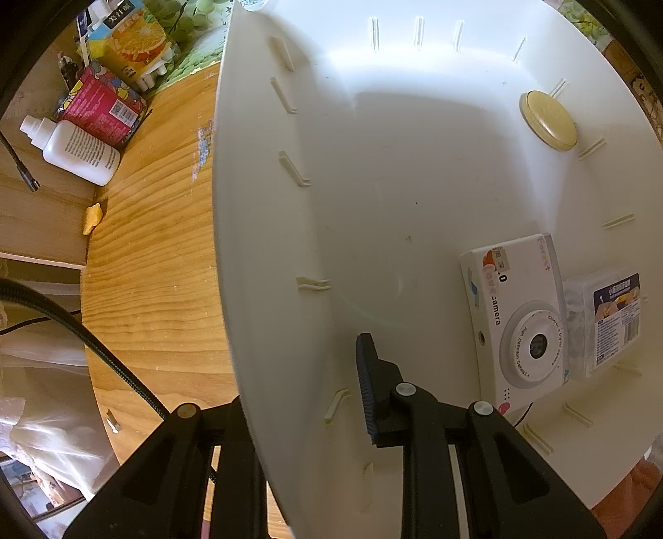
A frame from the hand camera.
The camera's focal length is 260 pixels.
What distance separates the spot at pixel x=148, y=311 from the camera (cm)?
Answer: Approximately 28.3 centimeters
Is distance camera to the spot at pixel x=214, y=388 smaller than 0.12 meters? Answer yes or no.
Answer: No
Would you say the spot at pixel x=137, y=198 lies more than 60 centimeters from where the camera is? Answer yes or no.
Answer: No
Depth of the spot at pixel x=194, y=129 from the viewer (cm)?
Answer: Approximately 29.8 centimeters
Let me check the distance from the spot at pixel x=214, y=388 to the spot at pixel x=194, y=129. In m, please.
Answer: Approximately 0.363 meters
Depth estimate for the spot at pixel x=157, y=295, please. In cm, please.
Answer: Approximately 28.2 centimeters
